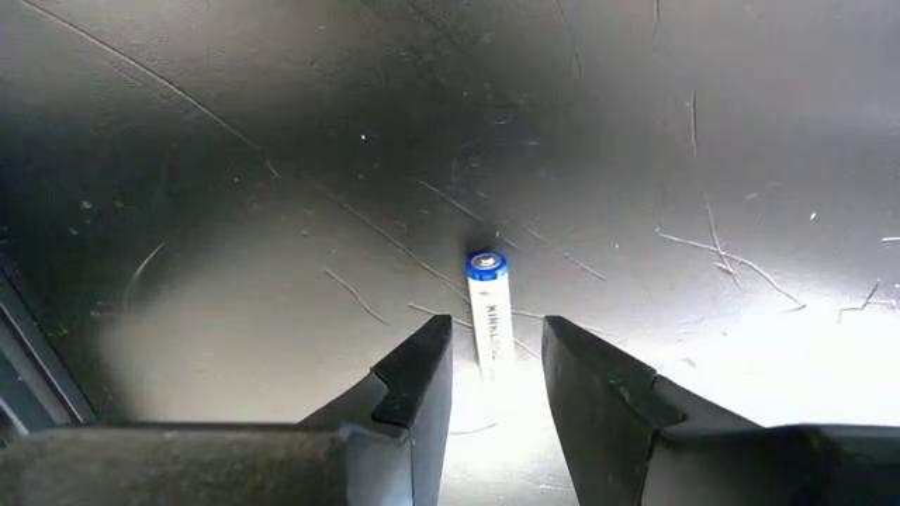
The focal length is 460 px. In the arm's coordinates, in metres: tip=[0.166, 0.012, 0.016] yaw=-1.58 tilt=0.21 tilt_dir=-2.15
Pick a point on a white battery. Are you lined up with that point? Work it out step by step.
White battery: pixel (487, 304)
Where the gripper would land: (485, 313)
Offset right in the image ~ 0.001 m
Offset up in the image ~ 0.003 m
Image right, in the arm's axes = (cos(yaw), sin(yaw)) = (cos(-1.58), sin(-1.58)) = (-0.009, -1.000)
Image up, in the arm's axes = (-sin(yaw), cos(yaw)) = (1.000, -0.009)
Move = offset right * image right + offset up * image up = 0.001 * (-0.009, -1.000) + 0.003 * (1.000, -0.009) = (0.003, -0.001) m
Goal = tip + move = (0.166, 0.012) + (0.003, -0.001) = (0.169, 0.011) m
Length of the move = sqrt(0.003**2 + (-0.001)**2) = 0.003 m
Lined up (within 0.02 m)? 0.003 < 0.02, so yes
